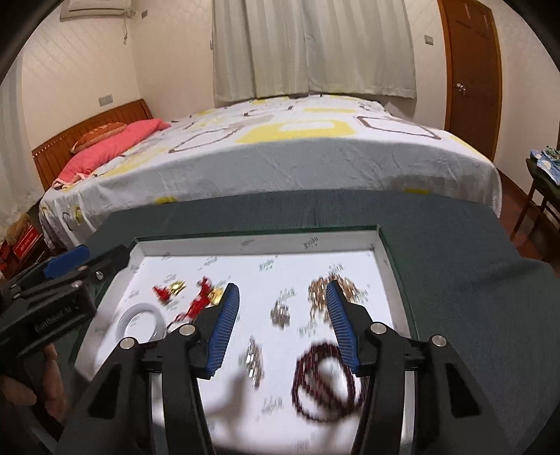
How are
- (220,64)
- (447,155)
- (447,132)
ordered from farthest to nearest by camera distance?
(220,64) → (447,132) → (447,155)

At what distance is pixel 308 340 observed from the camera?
6.59 inches

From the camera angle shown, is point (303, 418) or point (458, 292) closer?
point (303, 418)

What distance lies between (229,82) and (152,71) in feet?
2.984

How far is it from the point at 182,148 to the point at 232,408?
0.616 m

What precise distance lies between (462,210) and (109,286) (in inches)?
22.82

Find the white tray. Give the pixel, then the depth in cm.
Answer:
(391, 280), 18.0 cm

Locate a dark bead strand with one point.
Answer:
(326,380)

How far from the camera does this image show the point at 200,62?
1.325 m

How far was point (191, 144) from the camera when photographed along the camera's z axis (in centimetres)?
55.1

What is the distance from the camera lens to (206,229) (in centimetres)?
34.0

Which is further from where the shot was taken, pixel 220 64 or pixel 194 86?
pixel 194 86

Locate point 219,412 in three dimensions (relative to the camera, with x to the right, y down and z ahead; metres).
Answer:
(-0.051, 0.142, 0.122)

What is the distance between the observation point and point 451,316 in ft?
0.502

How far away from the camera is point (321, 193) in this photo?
0.382m

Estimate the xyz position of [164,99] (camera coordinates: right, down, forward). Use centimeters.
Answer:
(-115.6, -132.4, 154.7)

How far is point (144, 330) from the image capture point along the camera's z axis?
0.184 metres

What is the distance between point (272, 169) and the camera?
15.97 inches
